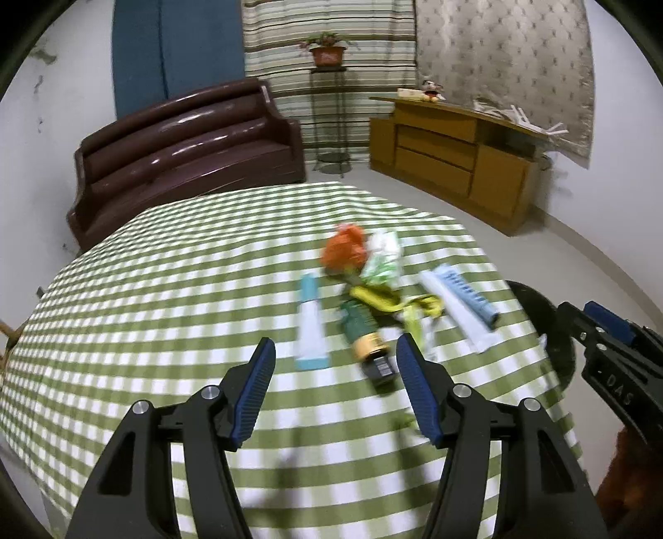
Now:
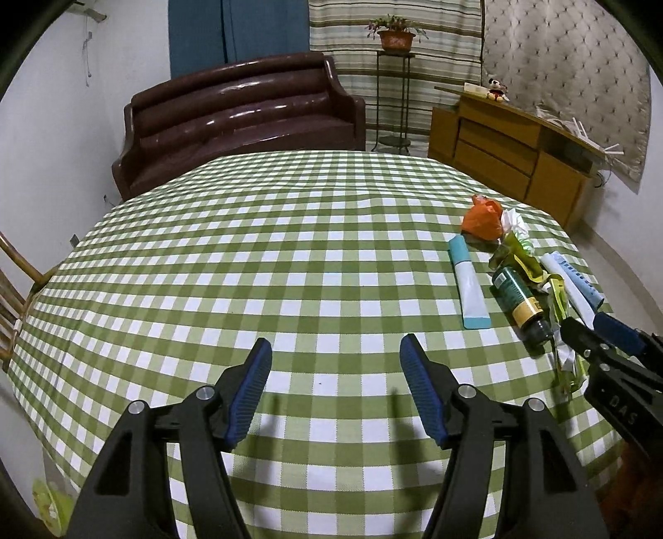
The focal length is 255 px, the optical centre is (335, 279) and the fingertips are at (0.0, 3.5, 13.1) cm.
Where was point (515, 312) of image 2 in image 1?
[352, 351]
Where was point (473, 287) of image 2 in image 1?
[312, 327]
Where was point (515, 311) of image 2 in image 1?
[351, 349]
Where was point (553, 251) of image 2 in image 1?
[440, 264]
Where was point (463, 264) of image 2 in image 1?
[306, 304]
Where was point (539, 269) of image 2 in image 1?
[400, 294]
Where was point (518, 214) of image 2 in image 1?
[393, 233]
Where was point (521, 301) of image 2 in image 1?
[355, 339]
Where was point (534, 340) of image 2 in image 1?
[373, 379]
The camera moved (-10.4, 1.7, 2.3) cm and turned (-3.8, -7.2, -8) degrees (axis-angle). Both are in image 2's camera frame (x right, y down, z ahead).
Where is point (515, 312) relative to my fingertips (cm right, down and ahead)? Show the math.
In image 1: (352, 351)
Lens distortion: too large to triangulate
Depth: about 15.2 cm
Right of the camera: about 13.2 cm
Down from the camera: about 2.5 cm
Offset = (right, down, depth) - fingertips = (13.2, 2.5, 15.2) - (0.0, 3.5, 13.1) = (13.2, -1.0, 2.1) cm
Between the fingers? no
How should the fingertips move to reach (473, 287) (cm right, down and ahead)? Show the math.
In image 1: (312, 327)
Lens distortion: too large to triangulate
Depth: about 17.6 cm
Right of the camera: about 10.6 cm
Down from the camera: about 0.6 cm
Offset = (right, down, depth) - fingertips = (10.6, 0.6, 17.6) - (0.0, 3.5, 13.1) = (10.6, -2.9, 4.5) cm
Between the fingers? no
